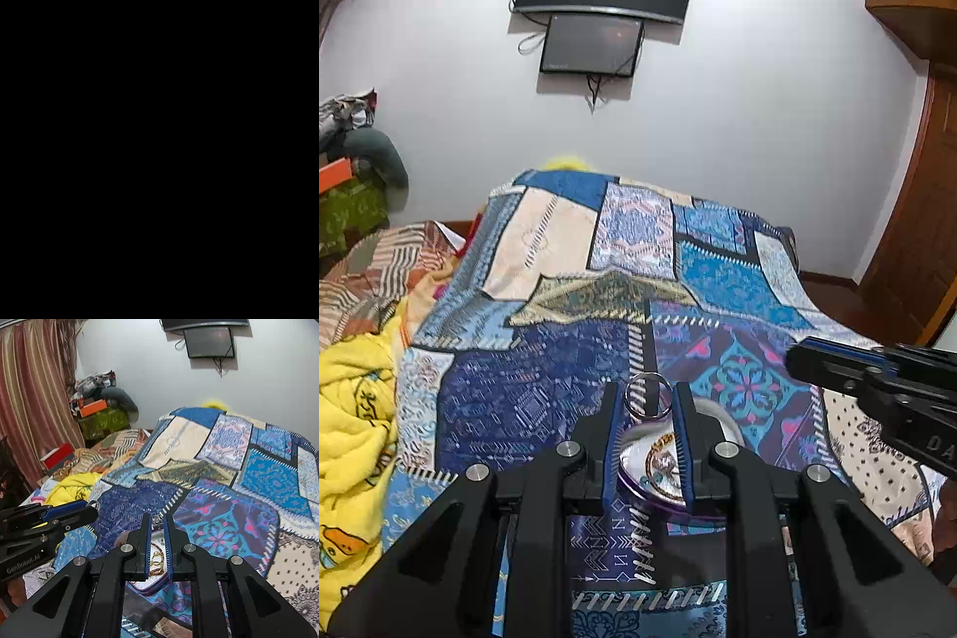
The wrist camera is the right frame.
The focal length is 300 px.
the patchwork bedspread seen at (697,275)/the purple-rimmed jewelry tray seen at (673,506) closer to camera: purple-rimmed jewelry tray
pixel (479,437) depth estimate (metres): 0.22
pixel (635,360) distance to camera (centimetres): 29
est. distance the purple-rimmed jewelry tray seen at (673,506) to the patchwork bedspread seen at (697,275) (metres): 0.49
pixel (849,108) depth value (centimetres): 108
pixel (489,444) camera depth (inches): 8
